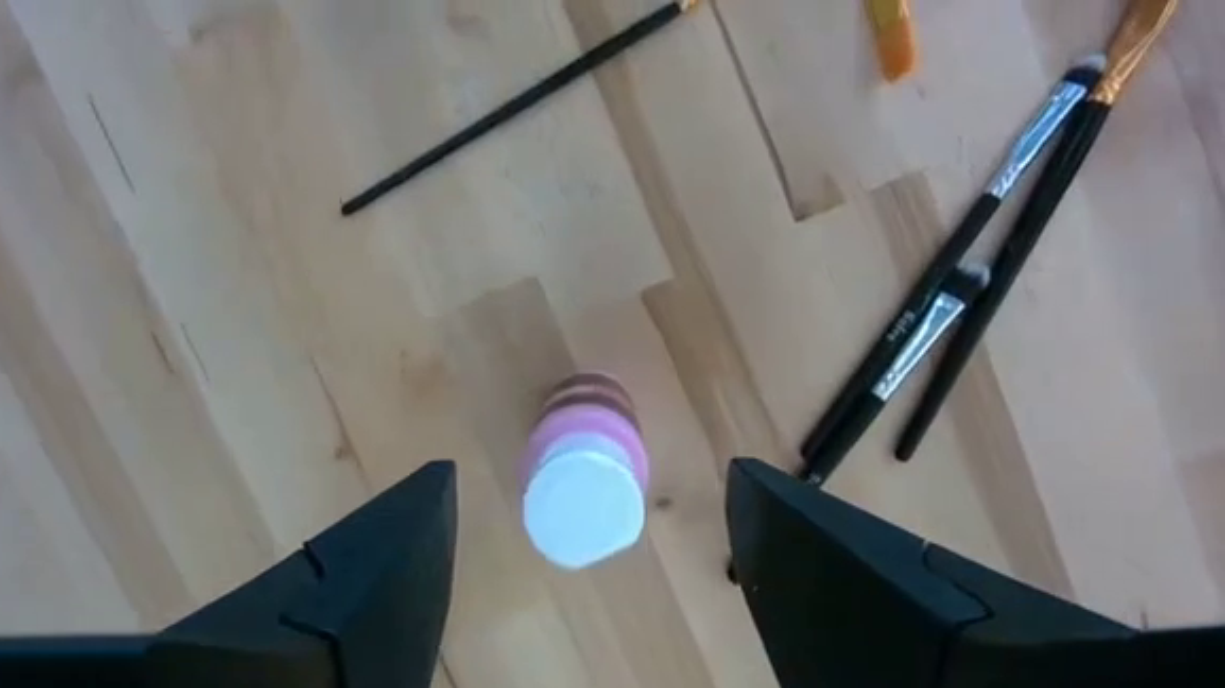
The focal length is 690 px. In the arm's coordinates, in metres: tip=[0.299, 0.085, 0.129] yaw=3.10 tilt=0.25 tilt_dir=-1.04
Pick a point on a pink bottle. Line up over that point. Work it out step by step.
Pink bottle: at (584, 478)
Where the gripper would land: (620, 417)
Error right in the picture ≈ -0.007 m
Error up in the picture ≈ -0.009 m
Picture right, in the arm's axes = (cos(yaw), sin(yaw)) = (cos(3.10), sin(3.10)) = (-0.999, 0.042)
Picture up, in the arm's axes = (-sin(yaw), cos(yaw)) = (-0.042, -0.999)
Move = error right × picture right + error up × picture up = -0.007 × (-0.999, 0.042) + (-0.009) × (-0.042, -0.999) = (0.007, 0.009) m
Target = tip + move = (0.299, 0.085) + (0.007, 0.009) = (0.306, 0.094) m
Length of the move = √(0.007² + 0.009²) = 0.011 m
Lined up already (within 0.02 m)? 0.011 < 0.02, so yes
